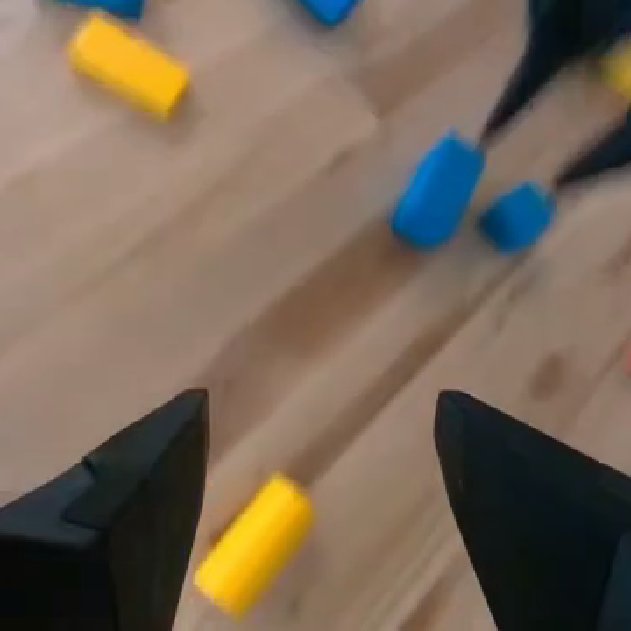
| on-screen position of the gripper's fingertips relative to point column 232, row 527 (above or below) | above |
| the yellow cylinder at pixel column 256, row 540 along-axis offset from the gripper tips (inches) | 4.6 |
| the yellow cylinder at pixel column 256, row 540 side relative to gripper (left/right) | left |
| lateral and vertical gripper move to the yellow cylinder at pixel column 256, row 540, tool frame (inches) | 0.9 to the left and 5.2 down |
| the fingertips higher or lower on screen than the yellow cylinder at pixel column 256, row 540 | higher |
